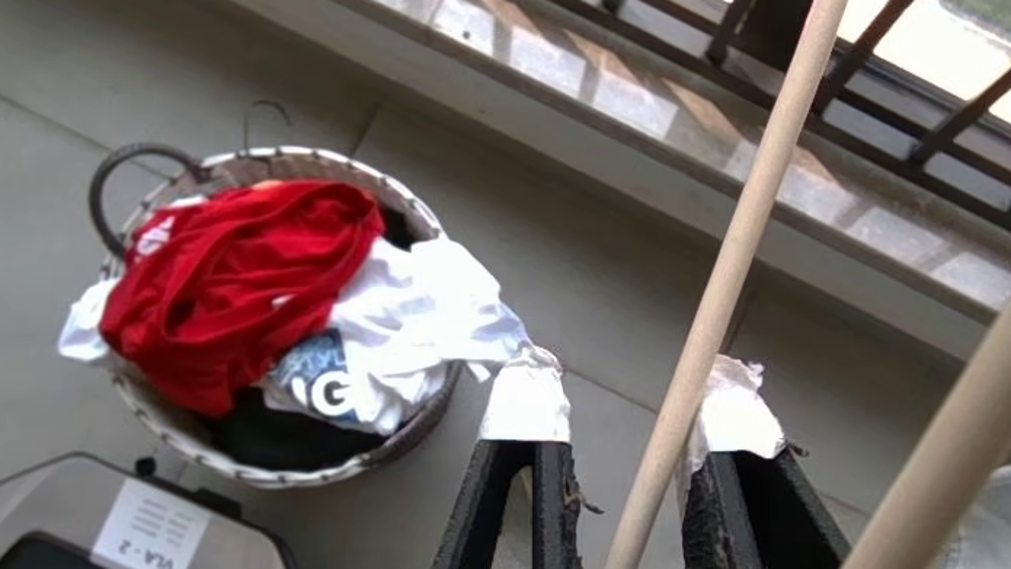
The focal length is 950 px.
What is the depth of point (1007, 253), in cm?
110.3
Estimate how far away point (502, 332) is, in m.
1.00
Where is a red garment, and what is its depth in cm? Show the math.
Location: (226, 293)
Edges: (141, 369), (326, 183)
Apparent size = √((326 - 141)² + (369 - 183)²) = 262 px
True size ≈ 25.7 cm
Depth = focal length · true size / apparent size = 950 · 25.7 / 262 = 93.2 cm
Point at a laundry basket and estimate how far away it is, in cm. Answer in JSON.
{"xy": [290, 162], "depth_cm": 101.2}
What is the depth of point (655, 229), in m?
1.37
